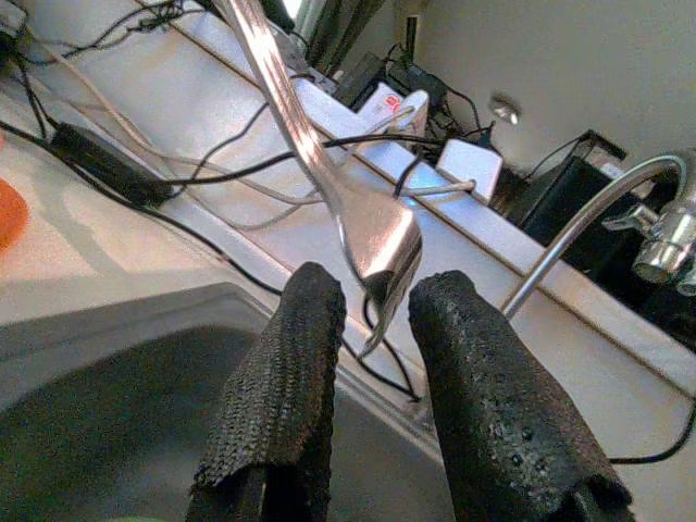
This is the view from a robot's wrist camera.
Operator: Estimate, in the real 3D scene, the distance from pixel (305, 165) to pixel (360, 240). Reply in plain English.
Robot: The distance separating pixel (305, 165) and pixel (360, 240) is roughly 0.023 m.
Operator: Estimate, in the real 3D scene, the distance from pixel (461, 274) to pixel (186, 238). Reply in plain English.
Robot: The distance separating pixel (461, 274) and pixel (186, 238) is roughly 0.469 m.
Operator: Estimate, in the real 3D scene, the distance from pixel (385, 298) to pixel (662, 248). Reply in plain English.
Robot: The distance separating pixel (385, 298) and pixel (662, 248) is roughly 0.240 m.
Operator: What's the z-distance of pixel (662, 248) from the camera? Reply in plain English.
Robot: In camera coordinates, pixel (662, 248) has a depth of 0.263 m.
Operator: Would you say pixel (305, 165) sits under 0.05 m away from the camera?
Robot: no
